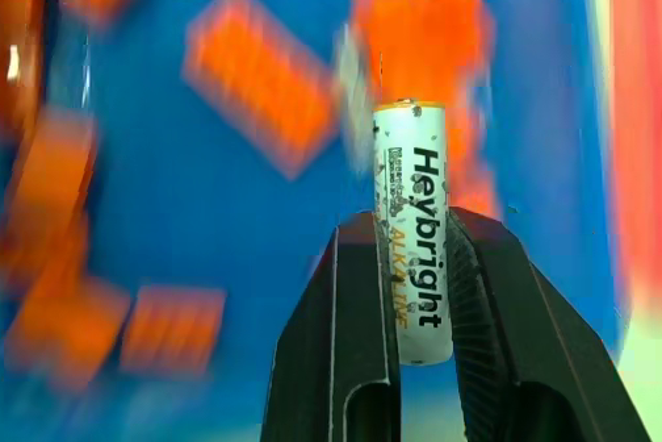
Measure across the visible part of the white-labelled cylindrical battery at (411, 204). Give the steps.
Actual span ~ 4.6 cm
Edges: (408, 100), (417, 364)
Span in pixels = sqrt((417 - 408)**2 + (364 - 100)**2) = 264 px
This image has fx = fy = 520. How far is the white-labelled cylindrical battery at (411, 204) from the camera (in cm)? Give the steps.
Depth = focal length * actual span / span in pixels = 520 * 4.6 / 264 = 9.1 cm
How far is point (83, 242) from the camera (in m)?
0.18
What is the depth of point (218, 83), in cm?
20.1
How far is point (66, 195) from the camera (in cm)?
17.5
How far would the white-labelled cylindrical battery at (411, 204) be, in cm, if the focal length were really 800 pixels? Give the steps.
Depth = focal length * actual span / span in pixels = 800 * 4.6 / 264 = 13.9 cm
